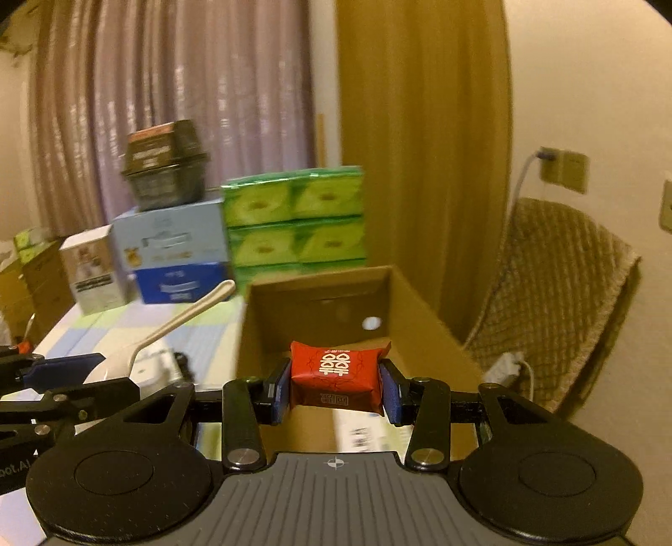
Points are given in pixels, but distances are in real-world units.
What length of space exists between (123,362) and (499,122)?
3.169 ft

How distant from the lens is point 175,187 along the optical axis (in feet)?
1.78

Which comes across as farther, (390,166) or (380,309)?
(390,166)

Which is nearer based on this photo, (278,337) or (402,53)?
(278,337)

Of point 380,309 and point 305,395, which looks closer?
point 305,395

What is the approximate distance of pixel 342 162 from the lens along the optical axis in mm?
733

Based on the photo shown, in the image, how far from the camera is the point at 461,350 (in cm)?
27.6

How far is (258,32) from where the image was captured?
44.46 inches

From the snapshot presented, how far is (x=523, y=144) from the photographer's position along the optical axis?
691 mm

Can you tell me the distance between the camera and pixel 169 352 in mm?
461

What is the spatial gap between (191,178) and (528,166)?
2.741 ft

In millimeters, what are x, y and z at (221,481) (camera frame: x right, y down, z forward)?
(-21, 36, 48)

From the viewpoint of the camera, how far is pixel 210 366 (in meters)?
0.47

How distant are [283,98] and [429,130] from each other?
920 millimetres

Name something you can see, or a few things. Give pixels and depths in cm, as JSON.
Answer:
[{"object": "red wrapped packet", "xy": [338, 374], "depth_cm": 12.8}, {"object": "open cardboard box", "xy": [424, 310], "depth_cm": 35.4}]

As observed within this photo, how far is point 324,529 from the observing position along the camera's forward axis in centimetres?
3.8

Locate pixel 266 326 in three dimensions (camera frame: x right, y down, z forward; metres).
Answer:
(-0.105, 0.055, 0.470)

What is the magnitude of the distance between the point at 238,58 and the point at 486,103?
1210 millimetres
